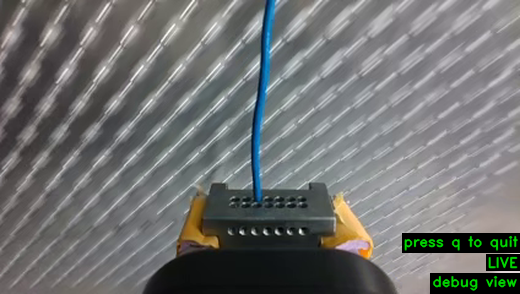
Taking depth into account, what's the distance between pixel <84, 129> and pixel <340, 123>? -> 155 millimetres
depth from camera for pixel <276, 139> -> 229 millimetres
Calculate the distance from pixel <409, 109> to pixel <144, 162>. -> 168 millimetres
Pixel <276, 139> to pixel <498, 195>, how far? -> 169 millimetres
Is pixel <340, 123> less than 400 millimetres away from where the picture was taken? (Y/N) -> Y
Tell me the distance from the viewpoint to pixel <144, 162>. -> 243 millimetres
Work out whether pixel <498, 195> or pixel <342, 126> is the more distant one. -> pixel <498, 195>
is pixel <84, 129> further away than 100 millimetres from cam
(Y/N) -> Y
